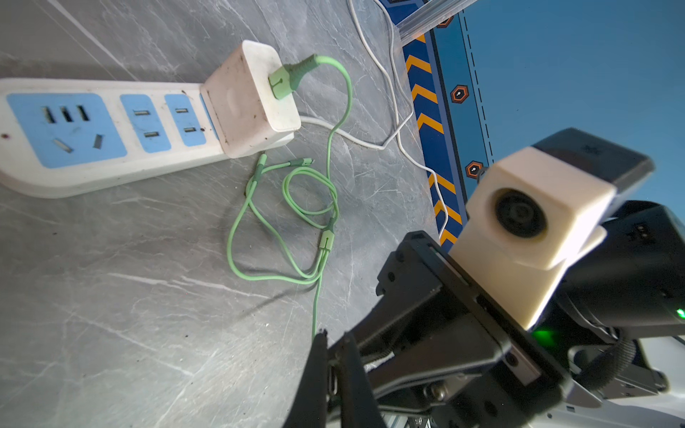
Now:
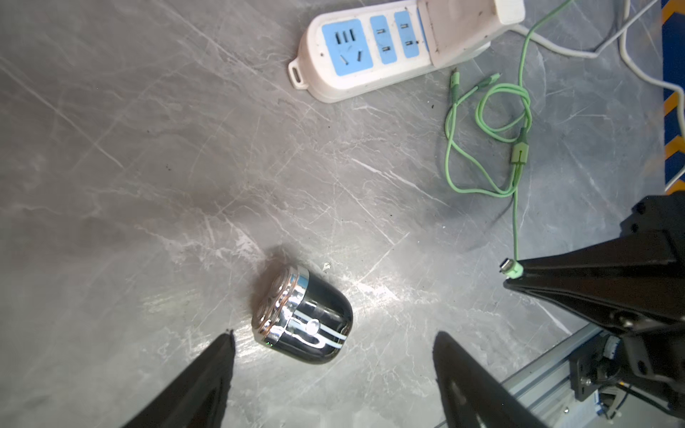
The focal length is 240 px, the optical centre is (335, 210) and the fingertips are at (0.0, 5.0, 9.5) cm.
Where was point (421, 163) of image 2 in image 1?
[231, 257]
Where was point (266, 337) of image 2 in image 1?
out of view
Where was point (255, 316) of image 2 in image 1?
out of view
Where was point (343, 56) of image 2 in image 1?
[61, 140]
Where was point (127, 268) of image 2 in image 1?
out of view
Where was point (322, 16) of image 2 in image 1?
[13, 82]
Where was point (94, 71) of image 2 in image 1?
out of view
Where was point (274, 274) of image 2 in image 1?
out of view
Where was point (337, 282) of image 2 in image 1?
out of view
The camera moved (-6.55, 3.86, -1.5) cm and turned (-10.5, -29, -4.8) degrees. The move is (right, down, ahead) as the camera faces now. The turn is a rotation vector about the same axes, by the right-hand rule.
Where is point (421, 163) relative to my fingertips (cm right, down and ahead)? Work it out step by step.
In image 1: (231, 257)
Lens distortion: small
Without the rotation = (231, 257) rotated by (10.5, 29, 4.8) degrees = (358, 207)
Parallax in x = 358 − 421 = -63 px
Pixels from centre = 358 − 335 = 23 px
Depth = (focal length × move right − pixels from centre × move ahead) ÷ parallax = (240 × (-6.55) − 23 × (-1.5)) ÷ (-63) = (-1572 − (-34.5)) ÷ (-63) = -1537.5 ÷ (-63) = 24.4 cm
Right of the camera ≈ 8.8 cm
Down from the camera ≈ -4.5 cm
From the fingertips = (right, down, depth) − fingertips = (8.8, -4.5, 24.4) − (0.0, 5.0, 9.5) = (8.8, -9.5, 14.9) cm
Would closing now pinch that exact spot? no
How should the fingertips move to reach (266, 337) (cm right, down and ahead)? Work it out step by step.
In image 1: out of view, so can't triangulate
Depth by eye ≈ 15.9 cm
Right of the camera ≈ -4.6 cm
Down from the camera ≈ 7.9 cm
From the fingertips = (right, down, depth) − fingertips = (-4.6, 7.9, 15.9) − (0.0, 5.0, 9.5) = (-4.6, 2.9, 6.4) cm
Would closing now pinch that exact spot? no
